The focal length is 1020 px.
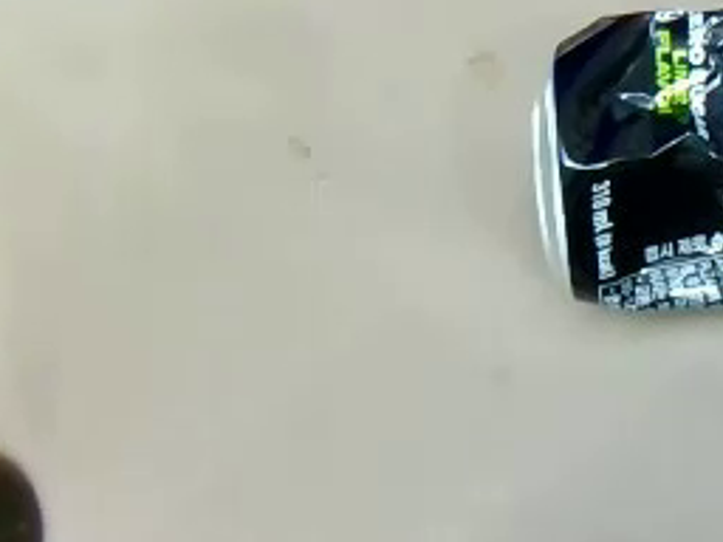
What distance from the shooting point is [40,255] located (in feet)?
1.12

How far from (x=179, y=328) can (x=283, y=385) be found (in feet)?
0.14

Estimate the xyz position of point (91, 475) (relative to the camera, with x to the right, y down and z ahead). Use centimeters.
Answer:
(-8.8, 6.3, 31.6)

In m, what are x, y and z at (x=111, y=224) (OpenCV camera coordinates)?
(-0.082, -0.016, 0.329)

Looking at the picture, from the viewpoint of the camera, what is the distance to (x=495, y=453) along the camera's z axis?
257 mm

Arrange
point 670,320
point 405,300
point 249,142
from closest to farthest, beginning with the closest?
point 670,320 < point 405,300 < point 249,142

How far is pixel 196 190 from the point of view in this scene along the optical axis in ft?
1.03

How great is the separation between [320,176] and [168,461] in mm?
96

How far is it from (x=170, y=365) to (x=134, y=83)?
9.7cm

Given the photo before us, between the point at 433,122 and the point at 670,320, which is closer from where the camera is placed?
the point at 670,320

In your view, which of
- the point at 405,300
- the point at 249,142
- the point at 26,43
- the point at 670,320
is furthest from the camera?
the point at 26,43

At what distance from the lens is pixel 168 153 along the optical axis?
32.3 centimetres

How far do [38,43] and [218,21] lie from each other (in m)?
0.08

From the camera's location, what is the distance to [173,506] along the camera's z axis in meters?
0.30

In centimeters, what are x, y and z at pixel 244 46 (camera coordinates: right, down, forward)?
(-3.8, -7.0, 31.7)

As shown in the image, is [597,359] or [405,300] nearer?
[597,359]

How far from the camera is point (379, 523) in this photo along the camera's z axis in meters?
0.27

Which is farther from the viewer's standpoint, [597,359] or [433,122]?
[433,122]

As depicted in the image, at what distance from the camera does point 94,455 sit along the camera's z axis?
12.47 inches

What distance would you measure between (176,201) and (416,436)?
0.360 feet

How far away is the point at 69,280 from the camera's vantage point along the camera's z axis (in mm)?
334

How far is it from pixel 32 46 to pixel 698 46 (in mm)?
255

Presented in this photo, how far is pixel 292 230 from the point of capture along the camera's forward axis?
296 mm
